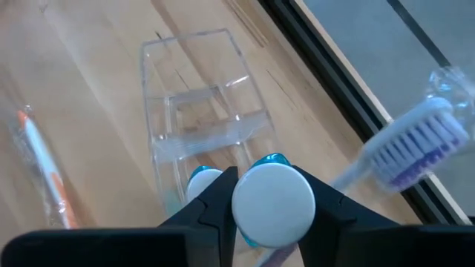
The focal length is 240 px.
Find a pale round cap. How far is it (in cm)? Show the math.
Location: (272, 195)
Endpoints: (231, 205), (315, 205)
Apparent span = 315 − 231 = 84 px
Real span ≈ 2.3 cm
Distance = focal length × real span / apparent span = 240 × 2.3 / 84 = 6.6 cm
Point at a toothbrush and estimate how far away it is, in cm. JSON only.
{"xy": [47, 164], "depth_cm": 18.2}
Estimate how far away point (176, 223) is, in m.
0.06
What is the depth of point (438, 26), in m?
1.29
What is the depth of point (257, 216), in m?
0.07
